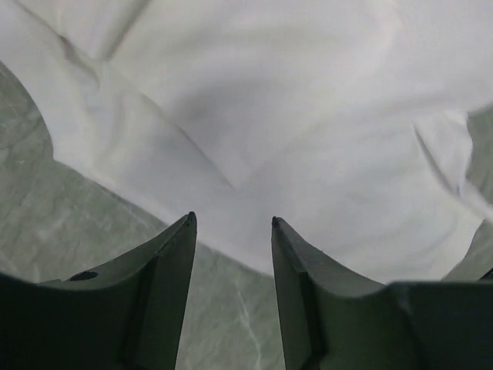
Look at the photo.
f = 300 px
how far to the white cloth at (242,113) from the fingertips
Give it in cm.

11.5 centimetres.

